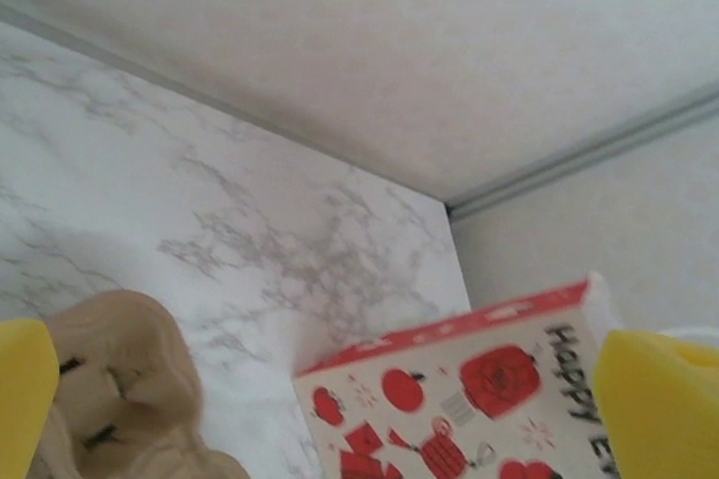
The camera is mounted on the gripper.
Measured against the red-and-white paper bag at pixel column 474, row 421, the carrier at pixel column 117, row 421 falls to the left in the image.
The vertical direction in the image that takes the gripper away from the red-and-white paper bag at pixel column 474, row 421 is up.
